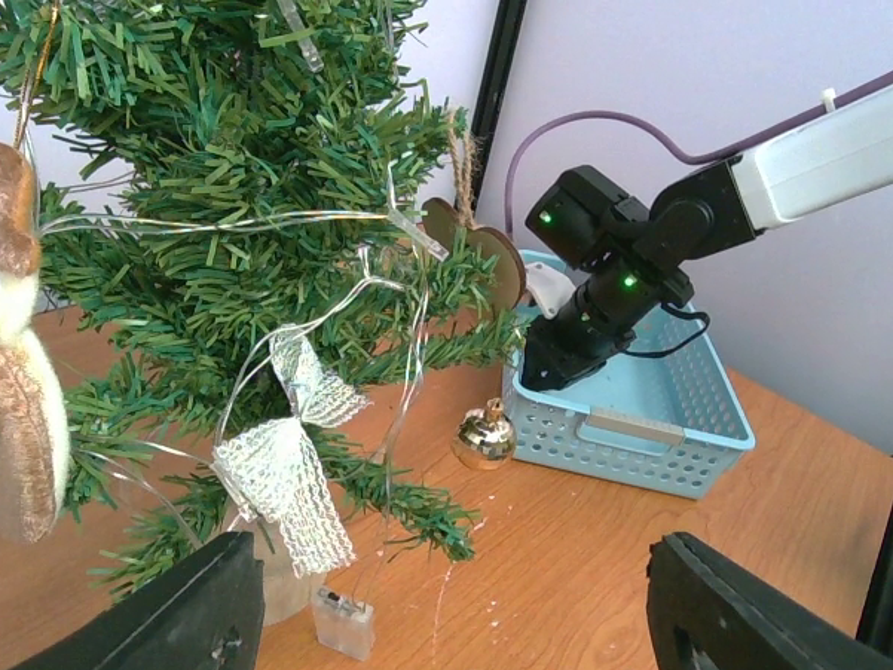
In the left-right direction, the bow @ x=269, y=468 is displaced from the claw by 0.070 m left.
In this image, the pale blue basket @ x=656, y=424 sits on the gripper's right.
In the wrist camera image, the vertical offset of the tree @ x=201, y=92 from the gripper's pointing line is 0.071 m up.
The approach depth from the fingertips to the small gold bell @ x=485, y=441 is about 0.212 m.
The tree @ x=201, y=92 is positioned to the gripper's left.
The approach depth from the fingertips to the bow @ x=269, y=468 is about 0.109 m.
Measured against the claw, the small gold bell @ x=485, y=441 lies right.
